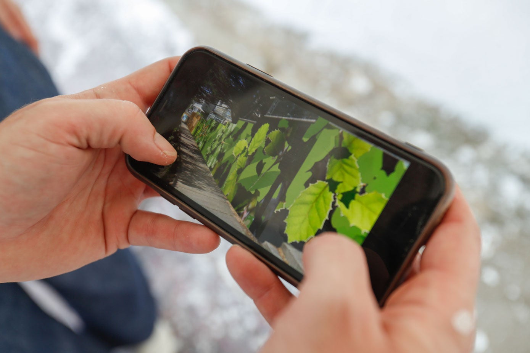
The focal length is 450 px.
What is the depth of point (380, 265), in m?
0.17
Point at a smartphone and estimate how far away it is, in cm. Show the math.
Location: (290, 171)
Edges: (150, 110), (430, 231)
Apparent size = sqrt((430 - 150)^2 + (231 - 110)^2) = 305 px
True size ≈ 13.3 cm
Distance from the camera = focal length * true size / apparent size = 450 * 13.3 / 305 = 19.6 cm
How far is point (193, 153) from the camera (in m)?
0.21
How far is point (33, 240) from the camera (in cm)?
20.7
